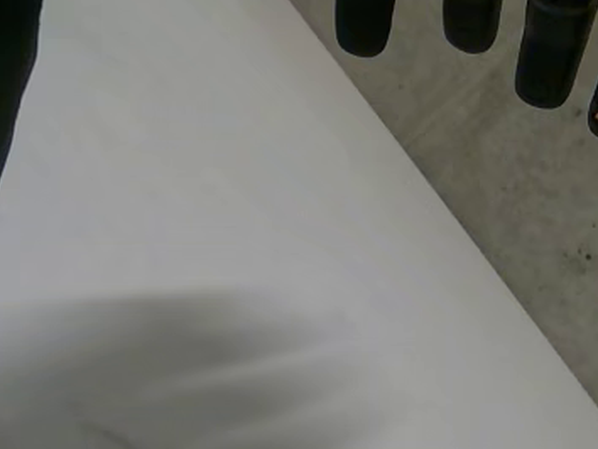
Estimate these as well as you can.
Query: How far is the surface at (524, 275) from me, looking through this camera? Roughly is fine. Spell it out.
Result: six hundred thirty-eight millimetres
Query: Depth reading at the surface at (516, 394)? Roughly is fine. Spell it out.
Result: four hundred fifty-one millimetres
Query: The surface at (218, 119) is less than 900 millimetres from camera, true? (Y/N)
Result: Y
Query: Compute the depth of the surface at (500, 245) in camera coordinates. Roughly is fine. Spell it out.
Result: six hundred fifty-three millimetres
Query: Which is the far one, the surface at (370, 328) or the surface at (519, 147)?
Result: the surface at (519, 147)
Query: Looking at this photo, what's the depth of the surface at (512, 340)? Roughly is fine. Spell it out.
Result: five hundred thirty-seven millimetres
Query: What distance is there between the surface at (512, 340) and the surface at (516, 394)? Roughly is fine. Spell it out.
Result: ninety-two millimetres
